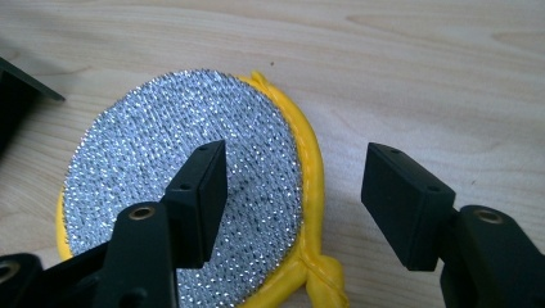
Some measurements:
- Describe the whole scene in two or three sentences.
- A round, silvery, glittering pad with a glossy yellow rim lies on a pale wood-grain surface. Two black gripper fingers reach in from the bottom left and the right, with one overlapping the pad. Part of another dark object shows at the left edge.
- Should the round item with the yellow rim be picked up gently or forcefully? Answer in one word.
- Gently
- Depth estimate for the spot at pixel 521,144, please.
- About 5.0 inches.
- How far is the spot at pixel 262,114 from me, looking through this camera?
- About 5.1 inches.
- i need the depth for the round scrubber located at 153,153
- About 4.9 inches.
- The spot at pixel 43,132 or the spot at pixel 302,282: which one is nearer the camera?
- The spot at pixel 302,282.
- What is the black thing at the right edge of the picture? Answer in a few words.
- A gripper finger
